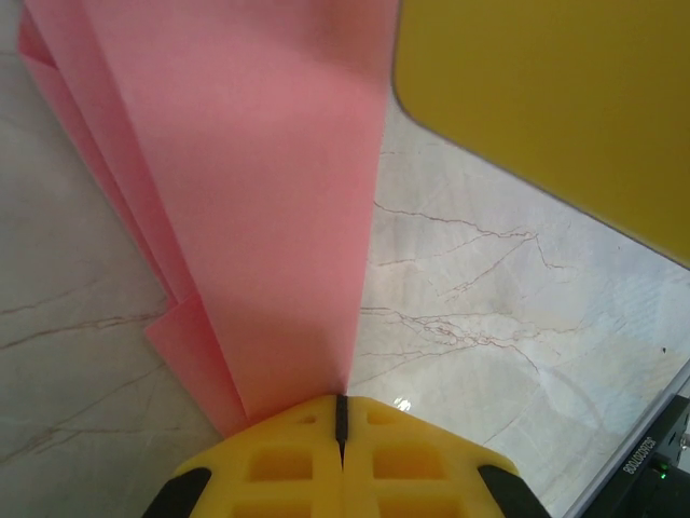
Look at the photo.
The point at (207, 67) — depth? 6.1 centimetres
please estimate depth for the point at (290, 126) 7.2 centimetres
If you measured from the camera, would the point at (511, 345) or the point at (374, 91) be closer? the point at (374, 91)
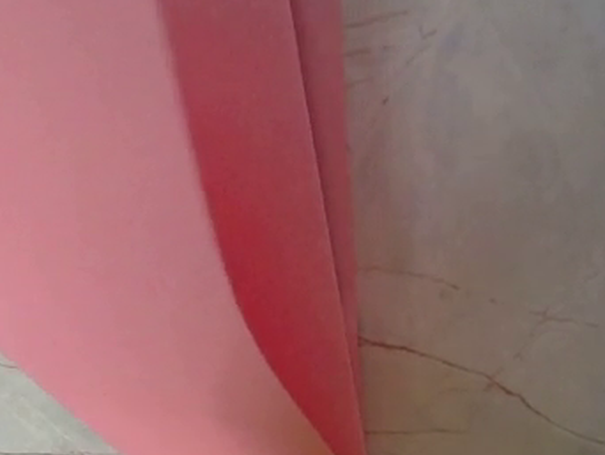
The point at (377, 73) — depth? 6.5 centimetres
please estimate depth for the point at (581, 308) 6.4 centimetres
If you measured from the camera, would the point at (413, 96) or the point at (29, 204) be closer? the point at (413, 96)
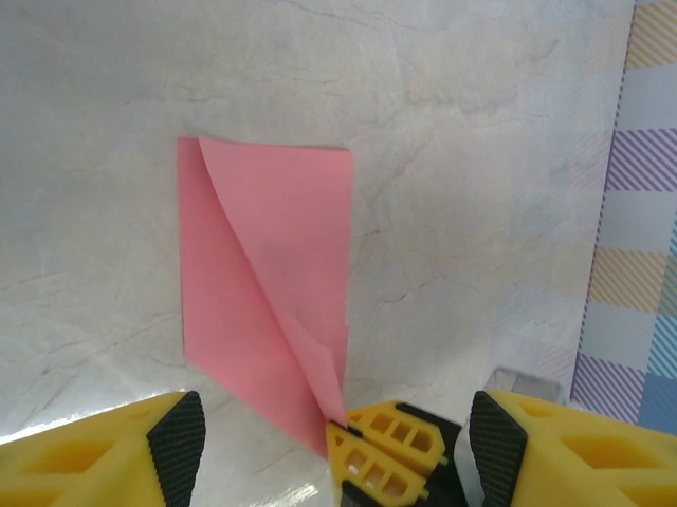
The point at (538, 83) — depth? 37.2 centimetres
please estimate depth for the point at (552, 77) 39.3 centimetres
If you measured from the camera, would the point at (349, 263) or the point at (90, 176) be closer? the point at (90, 176)
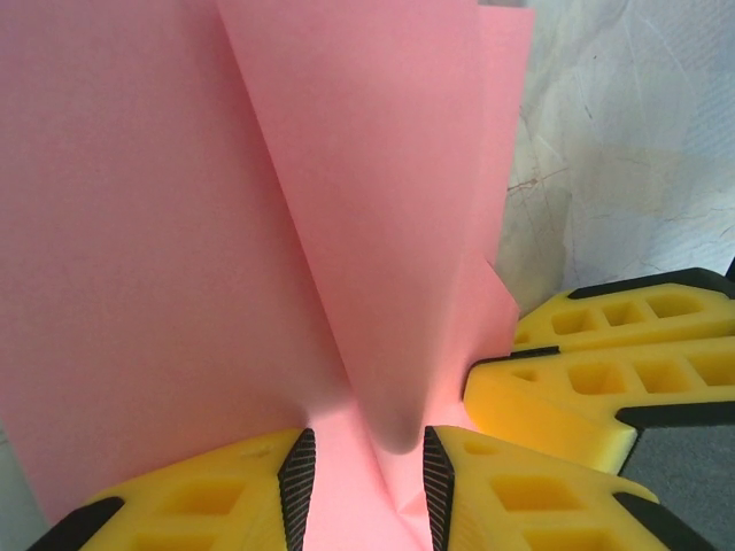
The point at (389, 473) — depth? 11.2 centimetres
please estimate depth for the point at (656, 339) 10.5 centimetres
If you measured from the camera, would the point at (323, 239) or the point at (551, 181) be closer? the point at (323, 239)
